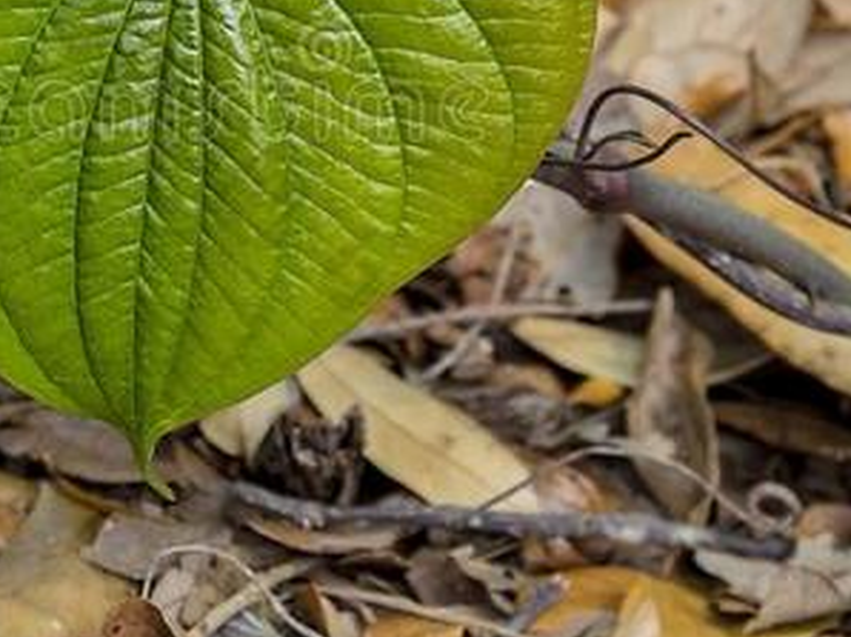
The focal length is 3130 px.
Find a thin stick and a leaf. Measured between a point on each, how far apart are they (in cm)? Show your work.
Thin stick: pixel (518, 524), depth ~ 54.9 cm
Leaf: pixel (172, 44), depth ~ 46.0 cm
Gap across the image ~ 10.3 cm
Depth gap = 54.9 - 46.0 = 8.9 cm
Straight-line distance = sqrt(gap across the image**2 + depth gap**2) = sqrt(10.3**2 + 8.9**2) = 13.6 cm
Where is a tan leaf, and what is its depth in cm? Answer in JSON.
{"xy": [418, 435], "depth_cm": 57.0}
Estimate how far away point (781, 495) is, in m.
0.564
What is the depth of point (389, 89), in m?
0.457
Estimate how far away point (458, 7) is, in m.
0.454
